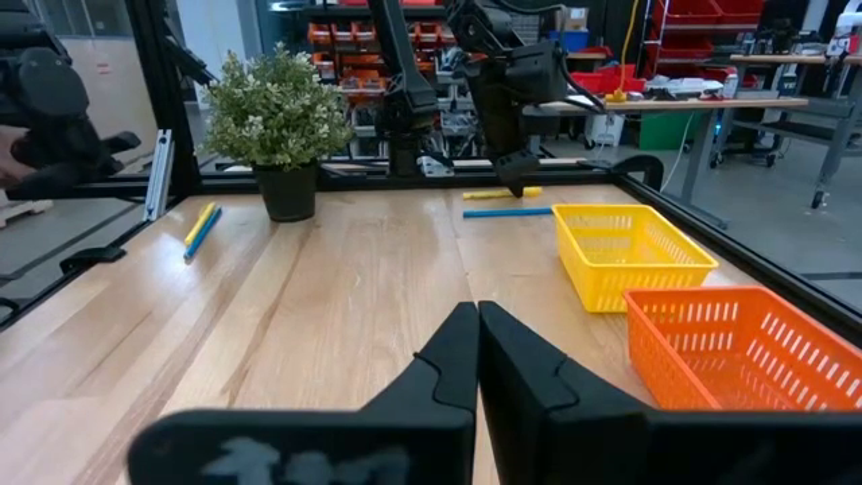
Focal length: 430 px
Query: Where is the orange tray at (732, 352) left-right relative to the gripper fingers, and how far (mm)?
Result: Centering the tool tip on the orange tray at (732, 352) calls for a sideways translation of 222 mm to the right.
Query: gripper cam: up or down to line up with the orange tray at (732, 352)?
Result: To aim directly at the orange tray at (732, 352), the end effector must shift, in its own camera frame, down.
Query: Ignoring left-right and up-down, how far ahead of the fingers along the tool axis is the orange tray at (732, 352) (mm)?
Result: Ignoring sideways offset, the orange tray at (732, 352) is ahead of the fingertips along the tool axis by 189 mm.
